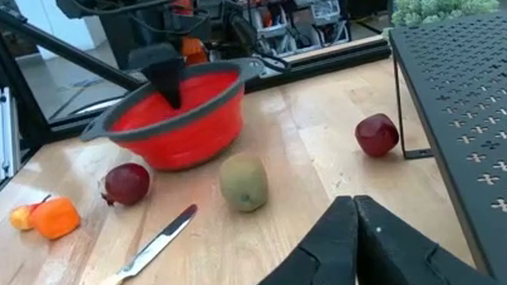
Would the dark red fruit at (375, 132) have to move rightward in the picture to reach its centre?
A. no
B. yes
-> A. no
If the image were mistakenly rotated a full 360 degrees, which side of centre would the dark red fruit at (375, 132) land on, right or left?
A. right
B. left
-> A. right
